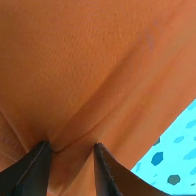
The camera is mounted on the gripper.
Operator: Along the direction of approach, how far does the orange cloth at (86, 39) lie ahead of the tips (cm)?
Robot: About 2.6 centimetres, forward only.
